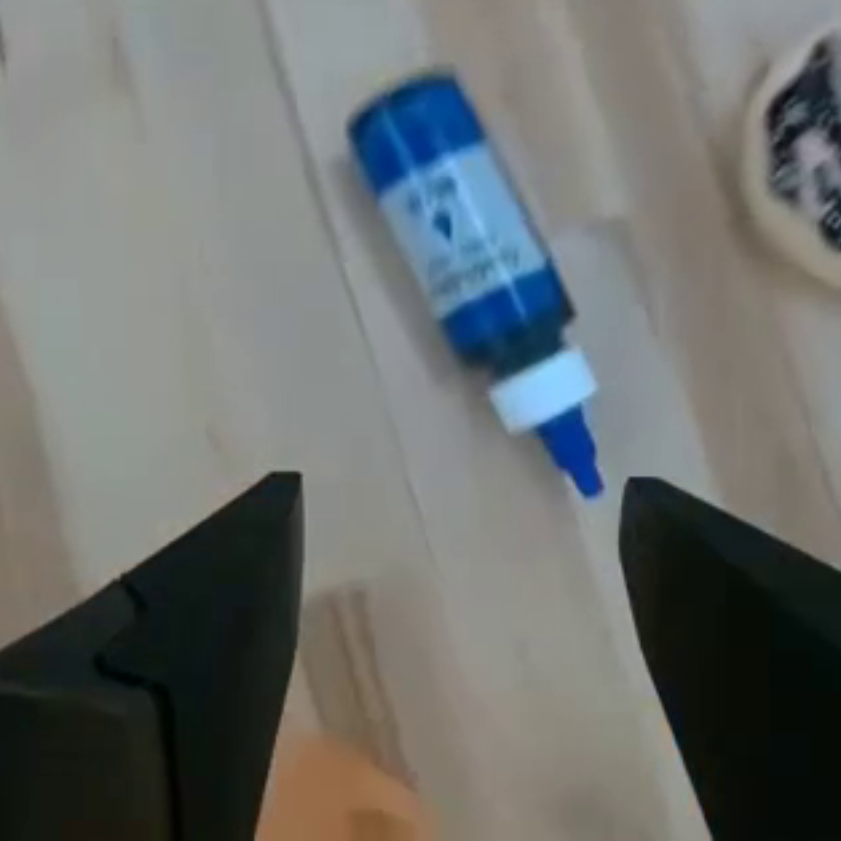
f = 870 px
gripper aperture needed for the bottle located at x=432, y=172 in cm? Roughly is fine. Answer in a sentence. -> The bottle located at x=432, y=172 has a width of 3 cm.
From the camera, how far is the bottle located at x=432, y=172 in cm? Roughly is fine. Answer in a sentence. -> The bottle located at x=432, y=172 lies at roughly 22 cm from the camera.
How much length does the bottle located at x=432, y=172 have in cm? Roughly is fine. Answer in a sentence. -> The actual length of the bottle located at x=432, y=172 is close to 12 cm.
